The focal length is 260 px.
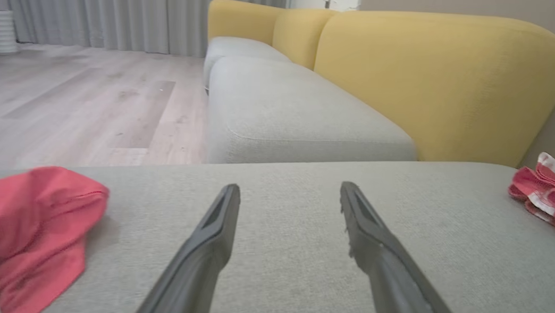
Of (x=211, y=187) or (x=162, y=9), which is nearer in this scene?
(x=211, y=187)

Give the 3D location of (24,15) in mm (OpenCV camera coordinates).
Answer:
(-2752, -1541, 2829)

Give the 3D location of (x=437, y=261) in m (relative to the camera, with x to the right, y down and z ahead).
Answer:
(0.163, 0.107, 0.250)

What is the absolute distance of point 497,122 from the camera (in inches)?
24.64

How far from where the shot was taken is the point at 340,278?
0.222 metres

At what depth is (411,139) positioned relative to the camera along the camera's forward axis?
744 mm

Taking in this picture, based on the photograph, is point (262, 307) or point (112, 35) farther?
point (112, 35)

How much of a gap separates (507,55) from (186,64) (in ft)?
9.572

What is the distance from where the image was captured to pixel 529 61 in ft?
1.866

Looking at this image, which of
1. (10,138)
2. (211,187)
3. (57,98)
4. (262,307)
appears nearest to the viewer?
(262,307)

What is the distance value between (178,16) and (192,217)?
3.582 meters

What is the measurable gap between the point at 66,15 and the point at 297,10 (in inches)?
106.34

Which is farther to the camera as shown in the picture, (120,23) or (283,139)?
(120,23)

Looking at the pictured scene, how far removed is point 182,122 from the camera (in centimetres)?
148.0

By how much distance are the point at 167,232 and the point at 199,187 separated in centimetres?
8.9

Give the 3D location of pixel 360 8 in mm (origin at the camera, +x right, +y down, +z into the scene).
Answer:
(542, -966, 1696)

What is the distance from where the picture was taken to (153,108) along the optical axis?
1.599 m

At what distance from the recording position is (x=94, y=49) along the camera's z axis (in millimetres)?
3009

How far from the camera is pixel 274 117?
2.179ft

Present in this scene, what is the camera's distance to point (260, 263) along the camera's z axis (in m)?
0.228

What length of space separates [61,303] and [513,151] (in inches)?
38.43

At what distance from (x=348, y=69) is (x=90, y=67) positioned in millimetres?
2267

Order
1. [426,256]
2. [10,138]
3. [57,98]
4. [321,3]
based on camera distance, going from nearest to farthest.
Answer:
[426,256], [10,138], [57,98], [321,3]
